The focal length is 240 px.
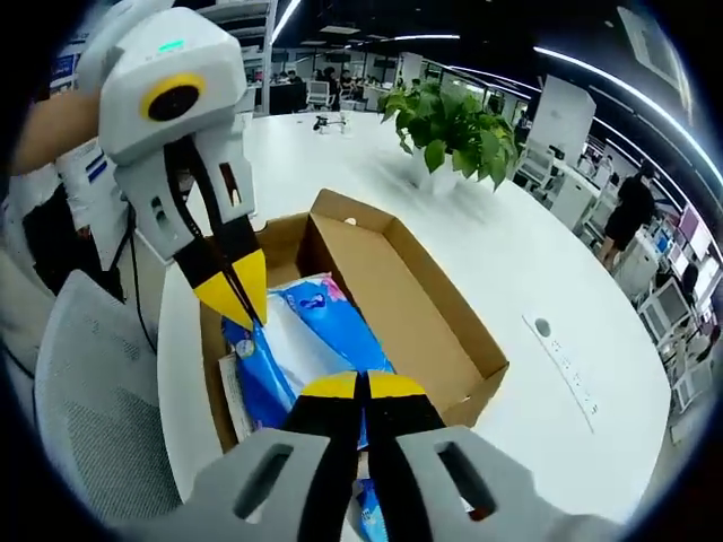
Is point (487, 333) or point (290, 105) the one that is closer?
point (487, 333)

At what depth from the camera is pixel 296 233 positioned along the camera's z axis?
0.33 meters

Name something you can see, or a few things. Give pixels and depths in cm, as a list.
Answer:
- potted green plant (452,113): 41.1 cm
- box (425,322): 28.0 cm
- lid (397,286): 30.8 cm
- pack (305,338): 13.9 cm
- large white round table (514,260): 45.4 cm

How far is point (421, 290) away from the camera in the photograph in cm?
34.6

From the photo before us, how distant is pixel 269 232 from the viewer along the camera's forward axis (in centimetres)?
30.7

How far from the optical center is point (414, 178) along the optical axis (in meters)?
0.63

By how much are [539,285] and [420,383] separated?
15.83 inches

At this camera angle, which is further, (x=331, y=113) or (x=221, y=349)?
(x=331, y=113)

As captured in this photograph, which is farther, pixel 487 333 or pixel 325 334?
pixel 487 333

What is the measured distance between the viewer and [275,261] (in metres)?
0.35

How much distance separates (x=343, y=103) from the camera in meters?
4.57

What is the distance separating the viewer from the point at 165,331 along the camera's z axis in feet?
0.82

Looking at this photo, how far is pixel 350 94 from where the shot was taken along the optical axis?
4.91 meters

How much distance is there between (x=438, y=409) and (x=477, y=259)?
341 millimetres

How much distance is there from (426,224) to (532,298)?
277mm

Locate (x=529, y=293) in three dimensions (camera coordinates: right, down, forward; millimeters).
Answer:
(333, 52, 389)

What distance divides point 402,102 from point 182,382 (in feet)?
2.29

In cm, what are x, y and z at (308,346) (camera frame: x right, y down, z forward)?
(-3.2, 4.8, 13.6)
